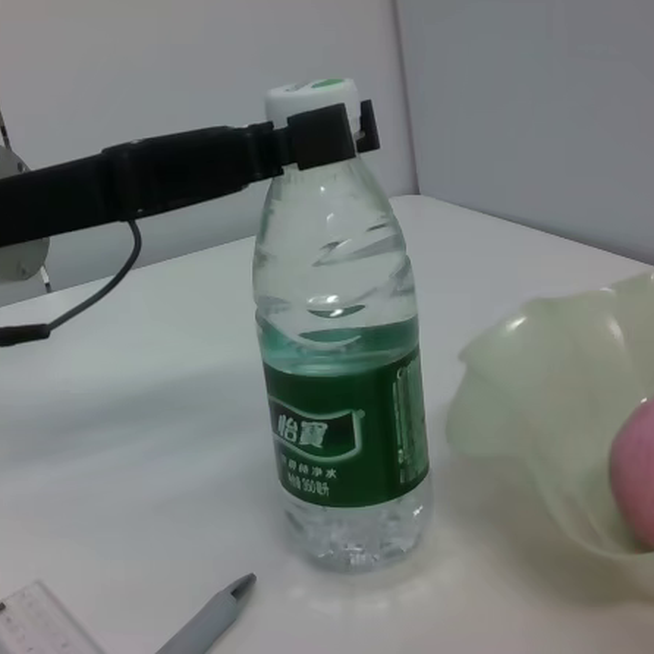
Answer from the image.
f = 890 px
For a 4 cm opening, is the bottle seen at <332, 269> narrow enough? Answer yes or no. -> No
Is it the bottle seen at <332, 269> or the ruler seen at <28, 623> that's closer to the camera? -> bottle
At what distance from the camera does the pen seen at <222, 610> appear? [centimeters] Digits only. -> 33.6
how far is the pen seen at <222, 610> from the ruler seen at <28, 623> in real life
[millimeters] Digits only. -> 78
